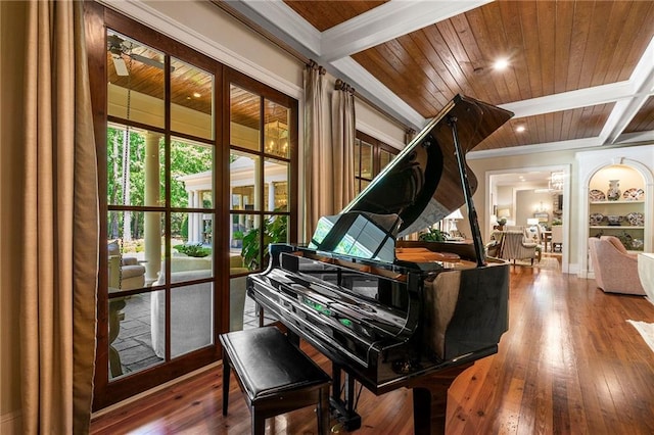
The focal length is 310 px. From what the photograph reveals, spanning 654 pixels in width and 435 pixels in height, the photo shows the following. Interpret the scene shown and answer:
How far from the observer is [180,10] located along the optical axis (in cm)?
216

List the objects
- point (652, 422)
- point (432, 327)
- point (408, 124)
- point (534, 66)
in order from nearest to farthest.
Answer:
point (432, 327) → point (652, 422) → point (534, 66) → point (408, 124)

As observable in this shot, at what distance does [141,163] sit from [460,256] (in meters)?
2.32

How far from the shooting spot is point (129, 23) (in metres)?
1.94

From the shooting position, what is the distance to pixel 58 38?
59.4 inches

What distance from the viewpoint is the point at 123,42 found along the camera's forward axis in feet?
6.52

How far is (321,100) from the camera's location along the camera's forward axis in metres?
3.17

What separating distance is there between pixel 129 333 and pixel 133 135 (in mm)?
1295

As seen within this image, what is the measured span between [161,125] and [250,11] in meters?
1.14

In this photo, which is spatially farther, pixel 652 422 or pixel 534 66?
pixel 534 66

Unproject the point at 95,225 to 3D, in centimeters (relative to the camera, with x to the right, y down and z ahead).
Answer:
(-121, 4, 164)

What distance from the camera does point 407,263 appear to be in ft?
4.54

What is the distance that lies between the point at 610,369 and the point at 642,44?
3033 millimetres

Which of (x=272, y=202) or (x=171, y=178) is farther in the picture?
(x=272, y=202)

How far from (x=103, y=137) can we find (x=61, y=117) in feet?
1.06

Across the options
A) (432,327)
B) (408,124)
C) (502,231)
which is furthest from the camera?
(502,231)

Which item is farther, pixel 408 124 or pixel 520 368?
pixel 408 124

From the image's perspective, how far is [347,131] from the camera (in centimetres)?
353

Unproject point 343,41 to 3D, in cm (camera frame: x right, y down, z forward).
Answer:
(16, -162, 289)

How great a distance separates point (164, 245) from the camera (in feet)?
7.22

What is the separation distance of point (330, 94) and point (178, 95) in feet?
5.70

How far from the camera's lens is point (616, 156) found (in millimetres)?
6086

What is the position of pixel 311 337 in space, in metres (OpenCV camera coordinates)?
(-0.07, 0.56, 1.45)
